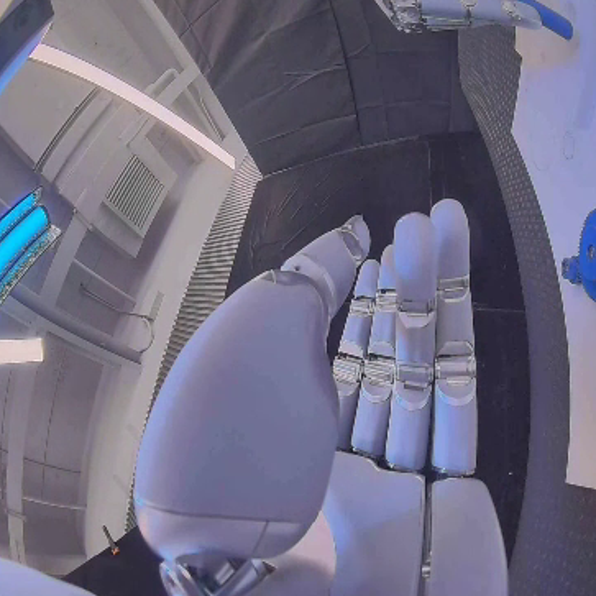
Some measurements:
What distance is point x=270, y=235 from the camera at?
45.3 inches
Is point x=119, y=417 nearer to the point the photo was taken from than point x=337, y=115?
no
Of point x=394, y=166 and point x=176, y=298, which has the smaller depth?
point x=394, y=166
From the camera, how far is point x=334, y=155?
45.8 inches
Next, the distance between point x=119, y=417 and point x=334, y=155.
77.6 inches
